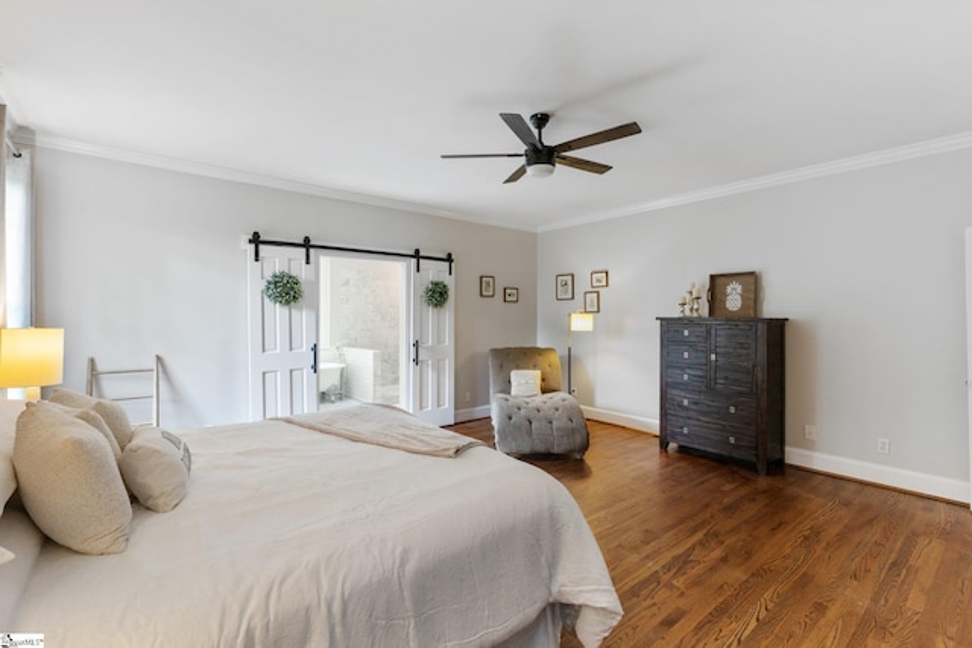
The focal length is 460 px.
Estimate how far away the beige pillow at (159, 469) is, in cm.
149.2
